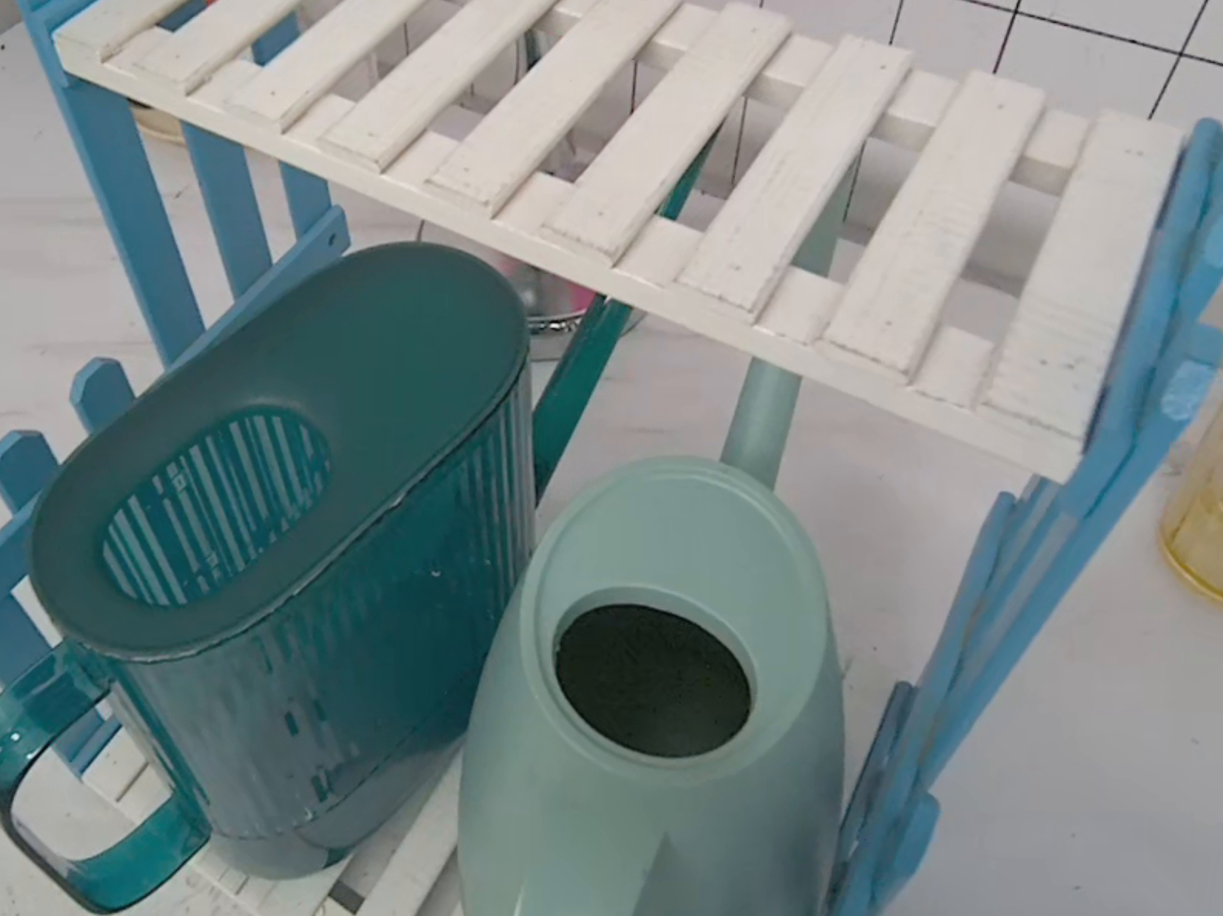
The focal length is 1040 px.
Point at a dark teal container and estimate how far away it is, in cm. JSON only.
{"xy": [250, 625], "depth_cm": 26.6}
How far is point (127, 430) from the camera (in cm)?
30.7
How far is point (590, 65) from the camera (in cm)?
26.5
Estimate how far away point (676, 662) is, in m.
0.289
